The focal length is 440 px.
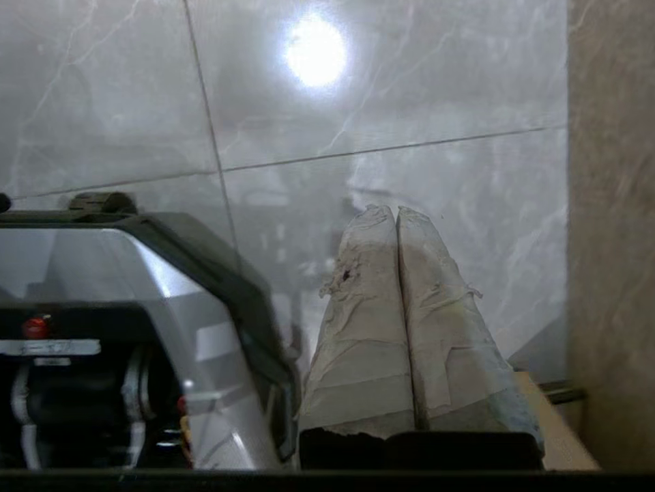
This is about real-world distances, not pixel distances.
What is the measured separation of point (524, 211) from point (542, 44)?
26.3 centimetres

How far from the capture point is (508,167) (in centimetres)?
70.9

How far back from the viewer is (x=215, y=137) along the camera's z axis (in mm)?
703

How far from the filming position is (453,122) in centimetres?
69.1

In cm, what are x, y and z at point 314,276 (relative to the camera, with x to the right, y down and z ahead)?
(-2.2, 5.3, 76.6)

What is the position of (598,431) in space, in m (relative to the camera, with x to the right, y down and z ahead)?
(0.468, 0.320, 0.725)

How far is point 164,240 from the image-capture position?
1.754ft

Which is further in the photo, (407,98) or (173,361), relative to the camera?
(407,98)

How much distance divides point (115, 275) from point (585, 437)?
0.82 m

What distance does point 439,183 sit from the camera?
0.72 metres

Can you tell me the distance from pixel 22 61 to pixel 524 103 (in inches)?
30.10

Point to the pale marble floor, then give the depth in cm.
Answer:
(396,102), 68.5 cm

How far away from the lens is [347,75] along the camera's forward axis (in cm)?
67.6

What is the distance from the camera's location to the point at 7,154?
28.05 inches

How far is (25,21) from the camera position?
0.66m

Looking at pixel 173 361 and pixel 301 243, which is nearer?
pixel 173 361

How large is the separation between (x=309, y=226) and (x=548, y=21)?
1.608 feet
